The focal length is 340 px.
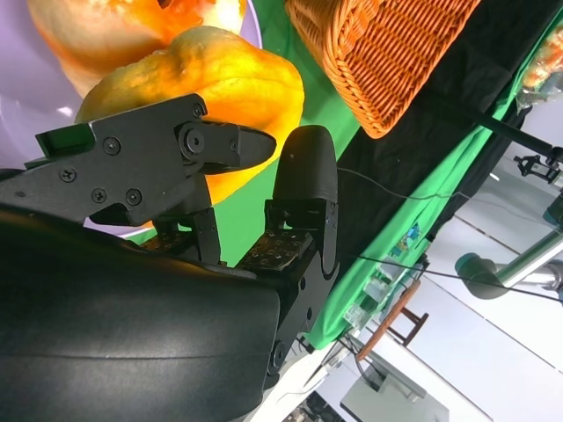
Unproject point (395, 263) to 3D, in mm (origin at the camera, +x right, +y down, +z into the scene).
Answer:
(268, 128, 829)

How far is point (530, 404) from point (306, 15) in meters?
1.969

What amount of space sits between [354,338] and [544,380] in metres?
1.237

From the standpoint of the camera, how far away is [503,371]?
1.596m

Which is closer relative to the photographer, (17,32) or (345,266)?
(17,32)

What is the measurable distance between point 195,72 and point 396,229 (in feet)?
2.458

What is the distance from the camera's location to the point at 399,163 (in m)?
0.815

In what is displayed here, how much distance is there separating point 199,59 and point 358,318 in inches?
32.55

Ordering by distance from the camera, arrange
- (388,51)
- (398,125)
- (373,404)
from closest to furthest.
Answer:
1. (388,51)
2. (398,125)
3. (373,404)

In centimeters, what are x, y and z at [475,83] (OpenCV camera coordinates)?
(43.3, -28.8, 77.0)

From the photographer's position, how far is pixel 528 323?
1.580m

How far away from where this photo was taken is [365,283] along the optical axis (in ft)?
2.744

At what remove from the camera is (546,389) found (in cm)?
152.0

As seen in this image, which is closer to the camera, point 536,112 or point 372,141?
point 372,141

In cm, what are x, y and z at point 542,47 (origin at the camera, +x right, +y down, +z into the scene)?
(58.6, -37.0, 77.1)

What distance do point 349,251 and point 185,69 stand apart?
2.449 ft

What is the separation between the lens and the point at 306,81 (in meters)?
0.344

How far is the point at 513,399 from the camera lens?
156.0 centimetres

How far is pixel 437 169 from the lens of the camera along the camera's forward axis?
0.785 meters

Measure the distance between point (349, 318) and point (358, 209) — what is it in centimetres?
27.5

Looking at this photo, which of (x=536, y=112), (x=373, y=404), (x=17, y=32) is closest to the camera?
(x=17, y=32)

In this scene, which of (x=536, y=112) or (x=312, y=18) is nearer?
(x=312, y=18)

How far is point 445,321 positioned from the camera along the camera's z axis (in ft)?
5.669
